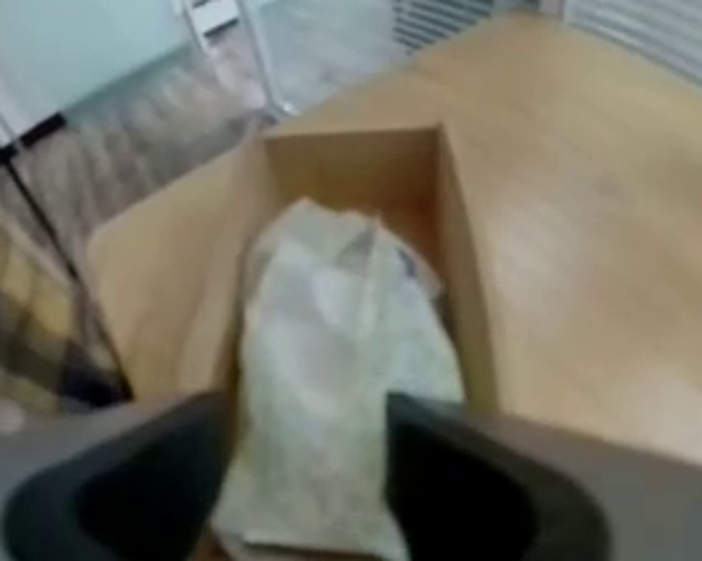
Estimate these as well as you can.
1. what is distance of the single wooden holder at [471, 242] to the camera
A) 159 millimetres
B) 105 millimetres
A
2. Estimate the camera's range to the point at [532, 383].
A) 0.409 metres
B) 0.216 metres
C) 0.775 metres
B
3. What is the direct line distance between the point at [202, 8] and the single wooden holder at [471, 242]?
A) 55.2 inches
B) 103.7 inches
B
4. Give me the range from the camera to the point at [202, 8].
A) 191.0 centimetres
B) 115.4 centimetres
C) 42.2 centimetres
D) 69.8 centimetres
A
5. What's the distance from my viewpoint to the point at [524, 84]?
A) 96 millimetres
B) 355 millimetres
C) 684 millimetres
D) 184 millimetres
B
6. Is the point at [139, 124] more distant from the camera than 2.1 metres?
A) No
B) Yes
A
